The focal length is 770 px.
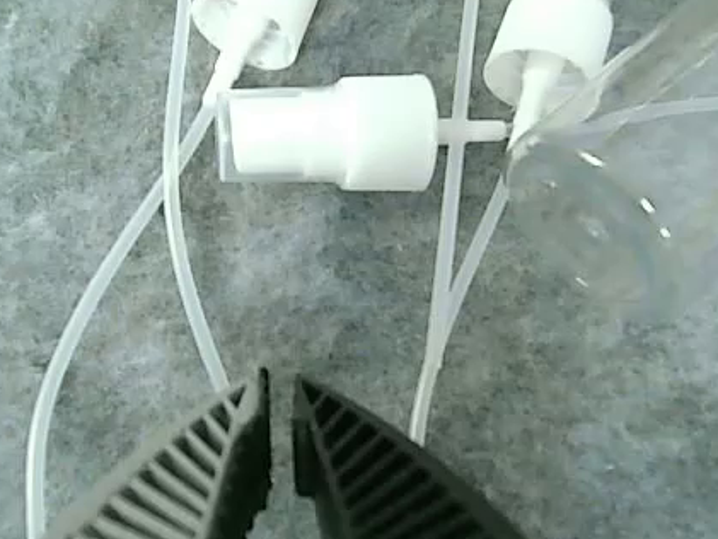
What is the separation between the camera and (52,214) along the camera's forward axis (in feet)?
0.493

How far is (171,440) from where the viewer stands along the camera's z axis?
0.357 ft

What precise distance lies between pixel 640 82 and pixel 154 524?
4.87 inches

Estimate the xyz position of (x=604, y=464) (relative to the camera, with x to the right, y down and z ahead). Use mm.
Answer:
(44, 35, 137)

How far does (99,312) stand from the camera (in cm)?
14.5

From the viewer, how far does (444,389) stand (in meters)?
0.141

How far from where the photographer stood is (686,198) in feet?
0.493

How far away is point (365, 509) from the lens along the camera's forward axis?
0.321 ft

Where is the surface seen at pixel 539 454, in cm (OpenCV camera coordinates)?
(3.3, 3.3, 13.7)

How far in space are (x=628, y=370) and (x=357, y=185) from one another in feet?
0.198

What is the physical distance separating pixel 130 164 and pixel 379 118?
0.052 metres

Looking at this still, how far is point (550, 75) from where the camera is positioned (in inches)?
5.81

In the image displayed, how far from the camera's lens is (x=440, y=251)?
14.7cm

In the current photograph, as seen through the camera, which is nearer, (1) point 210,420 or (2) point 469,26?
(1) point 210,420

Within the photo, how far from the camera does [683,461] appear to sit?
0.137 meters

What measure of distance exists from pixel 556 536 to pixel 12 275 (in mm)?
112

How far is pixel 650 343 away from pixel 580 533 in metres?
0.037

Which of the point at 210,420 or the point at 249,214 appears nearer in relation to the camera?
the point at 210,420

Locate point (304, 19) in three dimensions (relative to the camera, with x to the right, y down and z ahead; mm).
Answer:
(-11, -49, 153)

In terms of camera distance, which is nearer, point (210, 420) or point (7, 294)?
point (210, 420)

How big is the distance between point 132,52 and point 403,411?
0.091 m
